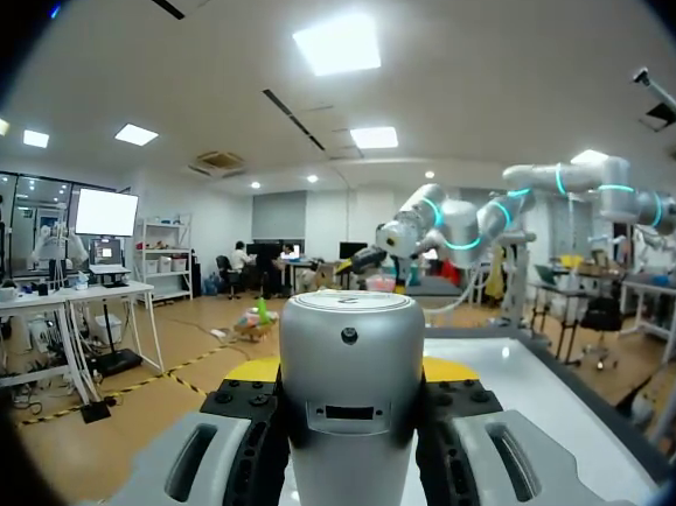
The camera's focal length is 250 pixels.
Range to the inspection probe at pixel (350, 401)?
0.07 m
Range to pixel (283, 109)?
2.42 m
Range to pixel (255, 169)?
4.43 m
